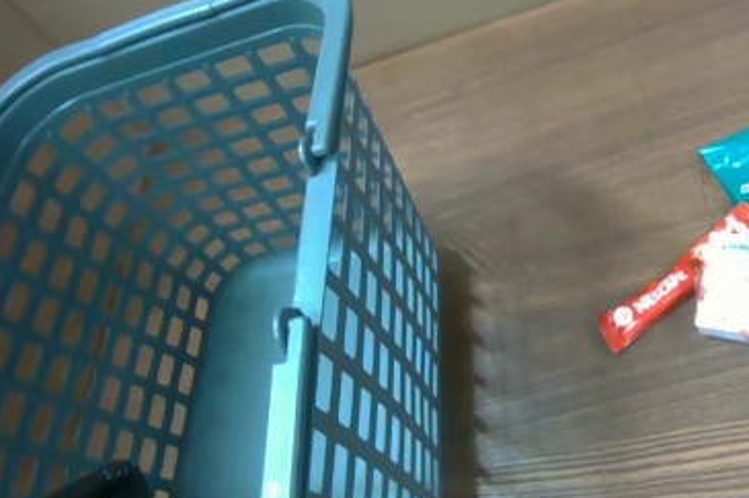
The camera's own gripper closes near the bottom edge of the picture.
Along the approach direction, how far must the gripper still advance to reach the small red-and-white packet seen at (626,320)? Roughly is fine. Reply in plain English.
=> 0.37m along the approach axis.
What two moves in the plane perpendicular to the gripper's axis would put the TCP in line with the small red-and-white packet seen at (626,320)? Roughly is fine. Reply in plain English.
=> Go 0.12m to the right and 0.20m down.
